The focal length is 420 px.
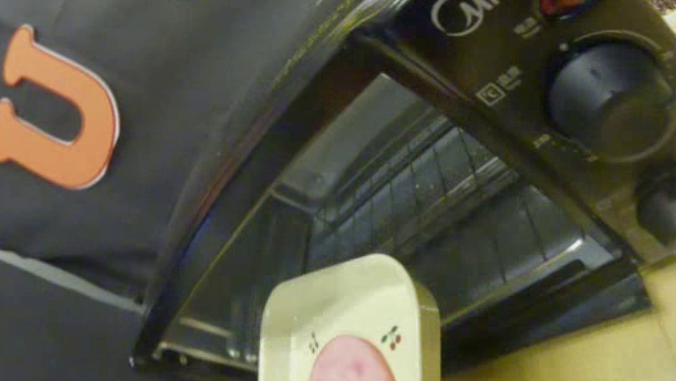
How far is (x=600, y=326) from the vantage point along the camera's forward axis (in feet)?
0.58

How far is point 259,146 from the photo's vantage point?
0.448ft

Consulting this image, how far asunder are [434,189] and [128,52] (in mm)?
485

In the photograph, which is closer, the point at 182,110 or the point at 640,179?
the point at 640,179

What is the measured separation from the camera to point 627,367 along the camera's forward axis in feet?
0.50

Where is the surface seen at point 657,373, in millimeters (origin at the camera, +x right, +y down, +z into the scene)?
(152, 97, 136)

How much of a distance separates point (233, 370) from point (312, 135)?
23.4 cm

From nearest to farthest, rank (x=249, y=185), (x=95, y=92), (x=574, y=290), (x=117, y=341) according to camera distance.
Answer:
(x=249, y=185) < (x=574, y=290) < (x=95, y=92) < (x=117, y=341)

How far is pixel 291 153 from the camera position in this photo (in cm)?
13.8

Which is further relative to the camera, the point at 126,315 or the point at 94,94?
the point at 126,315

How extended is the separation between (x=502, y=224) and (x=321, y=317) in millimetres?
126

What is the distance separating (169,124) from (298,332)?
50.6 cm

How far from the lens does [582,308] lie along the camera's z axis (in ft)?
0.57

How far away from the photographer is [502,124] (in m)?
0.11

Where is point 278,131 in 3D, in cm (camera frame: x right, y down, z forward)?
(-1.9, -2.2, 13.2)

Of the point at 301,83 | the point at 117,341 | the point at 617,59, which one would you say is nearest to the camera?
the point at 617,59

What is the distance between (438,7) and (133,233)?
0.84 metres

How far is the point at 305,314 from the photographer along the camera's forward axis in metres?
0.22

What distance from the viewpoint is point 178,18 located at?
1.568 feet

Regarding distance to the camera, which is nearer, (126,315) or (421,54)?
(421,54)

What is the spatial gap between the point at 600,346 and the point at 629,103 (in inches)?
6.30

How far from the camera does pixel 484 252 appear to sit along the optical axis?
0.789 ft

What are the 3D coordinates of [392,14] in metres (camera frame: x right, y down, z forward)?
(0.011, -0.050, 0.094)
